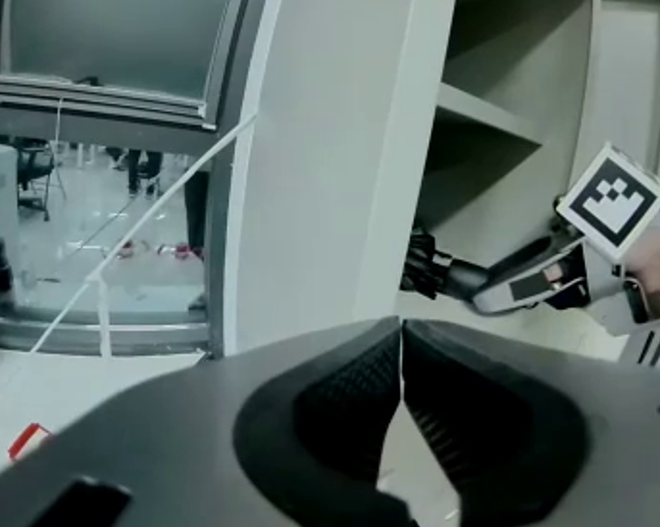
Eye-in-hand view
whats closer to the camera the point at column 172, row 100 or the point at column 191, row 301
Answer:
The point at column 172, row 100
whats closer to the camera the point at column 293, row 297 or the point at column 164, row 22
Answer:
The point at column 293, row 297
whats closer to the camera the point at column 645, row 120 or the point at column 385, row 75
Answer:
The point at column 385, row 75
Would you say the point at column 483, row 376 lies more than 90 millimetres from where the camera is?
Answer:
No
